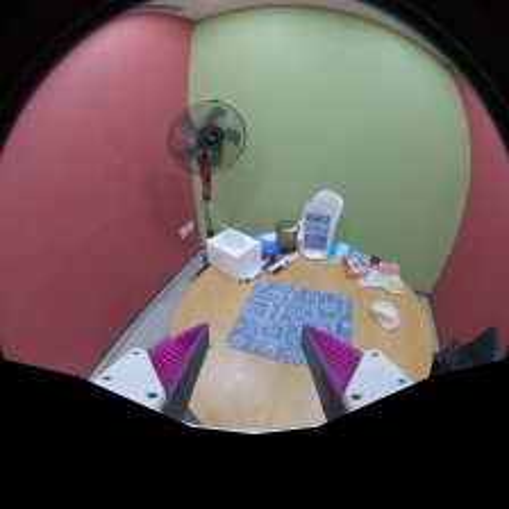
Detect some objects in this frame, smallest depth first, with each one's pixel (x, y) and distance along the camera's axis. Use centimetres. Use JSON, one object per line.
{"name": "beige computer mouse", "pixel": [385, 312], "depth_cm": 44.5}
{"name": "blue patterned mat", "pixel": [271, 319], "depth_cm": 49.6}
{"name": "white tissue box", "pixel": [246, 260], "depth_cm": 61.3}
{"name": "orange snack packet", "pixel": [355, 266], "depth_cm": 63.1}
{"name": "blue box", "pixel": [269, 248], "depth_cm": 70.6}
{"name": "dark glass mug", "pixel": [287, 230], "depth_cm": 74.9}
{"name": "blue snack packet", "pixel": [337, 251], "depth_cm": 75.6}
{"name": "black pedestal fan", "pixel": [207, 137], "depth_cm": 88.1}
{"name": "white wall socket", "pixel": [185, 230], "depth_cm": 170.5}

